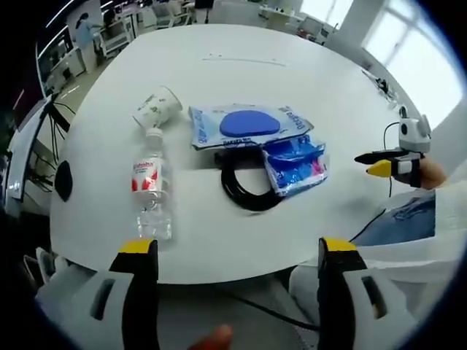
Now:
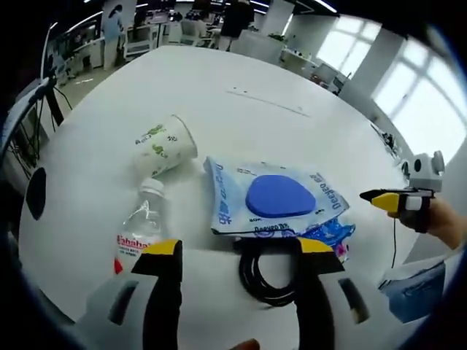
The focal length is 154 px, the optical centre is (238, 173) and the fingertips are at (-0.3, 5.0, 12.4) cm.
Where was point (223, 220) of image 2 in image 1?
[201, 141]
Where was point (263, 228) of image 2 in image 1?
[229, 141]
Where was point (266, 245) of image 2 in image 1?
[239, 159]
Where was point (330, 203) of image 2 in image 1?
[295, 125]
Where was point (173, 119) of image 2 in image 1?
[161, 88]
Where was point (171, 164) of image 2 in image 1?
[165, 118]
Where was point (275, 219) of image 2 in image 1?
[242, 137]
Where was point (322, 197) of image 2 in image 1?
[288, 122]
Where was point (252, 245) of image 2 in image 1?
[227, 159]
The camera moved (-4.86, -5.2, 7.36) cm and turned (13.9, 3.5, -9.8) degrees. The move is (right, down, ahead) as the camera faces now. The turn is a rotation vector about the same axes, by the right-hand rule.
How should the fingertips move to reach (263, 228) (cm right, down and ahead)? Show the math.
In image 1: (229, 141)
Lens distortion: too large to triangulate
Estimated depth ≈ 15.5 cm
Right of the camera ≈ 2.6 cm
Down from the camera ≈ 5.9 cm
From the fingertips = (right, down, depth) − fingertips = (2.6, 5.9, 15.5) − (-0.3, 5.0, 12.4) = (2.9, 0.9, 3.1) cm
Between the fingers? no
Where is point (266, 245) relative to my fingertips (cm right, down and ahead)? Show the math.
In image 1: (239, 159)
Lens distortion: too large to triangulate
Estimated depth ≈ 18.9 cm
Right of the camera ≈ 3.8 cm
Down from the camera ≈ 9.7 cm
From the fingertips = (right, down, depth) − fingertips = (3.8, 9.7, 18.9) − (-0.3, 5.0, 12.4) = (4.1, 4.7, 6.5) cm
Between the fingers? no
